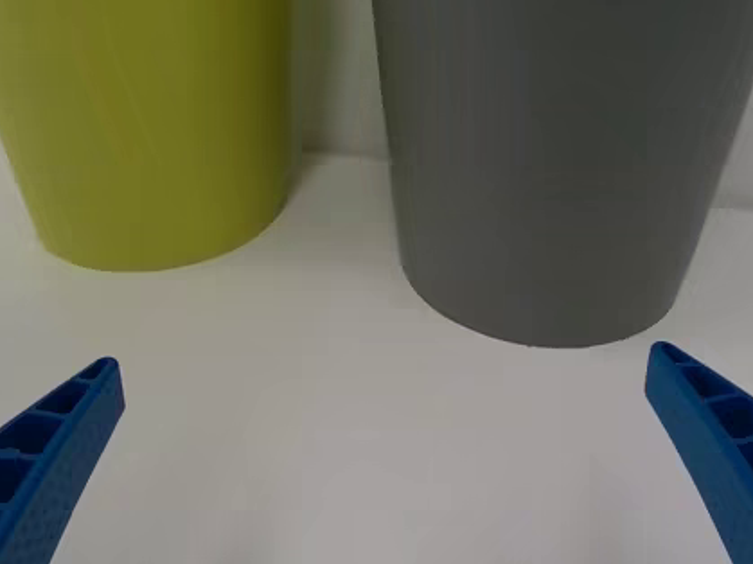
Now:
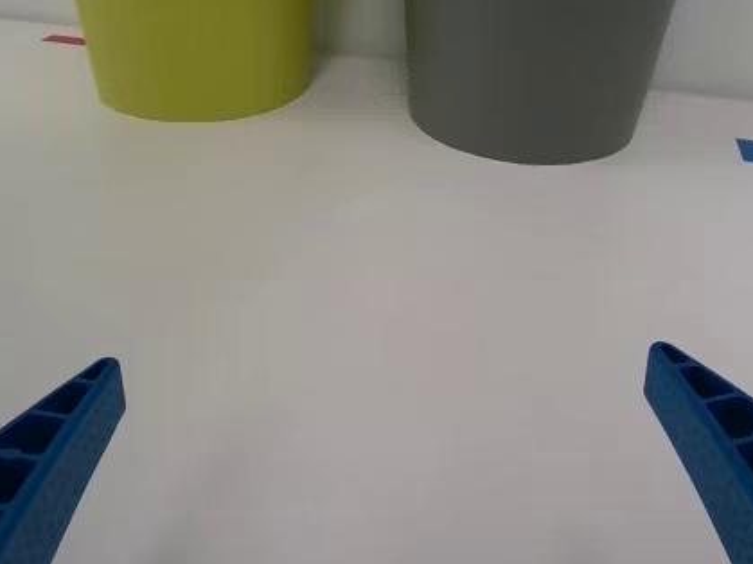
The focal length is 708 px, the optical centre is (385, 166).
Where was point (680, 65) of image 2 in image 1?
[738, 178]
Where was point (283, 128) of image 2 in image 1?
[242, 280]
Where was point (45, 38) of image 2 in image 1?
hidden
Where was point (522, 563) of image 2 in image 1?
out of view
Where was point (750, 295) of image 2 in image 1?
out of view
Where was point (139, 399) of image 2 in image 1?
out of view
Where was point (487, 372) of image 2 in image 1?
out of view
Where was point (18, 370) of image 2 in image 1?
out of view
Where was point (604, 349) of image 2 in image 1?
out of view
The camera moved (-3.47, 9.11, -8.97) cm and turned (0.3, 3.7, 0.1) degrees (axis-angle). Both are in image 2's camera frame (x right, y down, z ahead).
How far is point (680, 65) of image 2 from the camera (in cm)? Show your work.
In image 1: (738, 178)
Lens distortion: small
Without the rotation = (738, 178) rotated by (-0.3, -3.7, -0.1) degrees = (683, 181)
Shift in y = 181 - 65 = 116 px
Pixels from centre = 181 - 166 = 15 px
Depth = (focal length × move down - pixels from centre × move ahead) / shift = (708 × 9.11 - 15 × (-8.97)) / 116 = (6449.88 - (-134.55)) / 116 = 6584.43 / 116 = 56.8 cm
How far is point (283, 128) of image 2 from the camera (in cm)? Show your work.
In image 1: (242, 280)
Lens distortion: small
Without the rotation = (242, 280) rotated by (-0.3, -3.7, -0.1) degrees = (194, 286)
Shift in y = 286 - 128 = 158 px
Pixels from centre = 286 - 166 = 120 px
Depth = (focal length × move down - pixels from centre × move ahead) / shift = (708 × 9.11 - 120 × (-8.97)) / 158 = (6449.88 - (-1076.4)) / 158 = 7526.28 / 158 = 47.6 cm
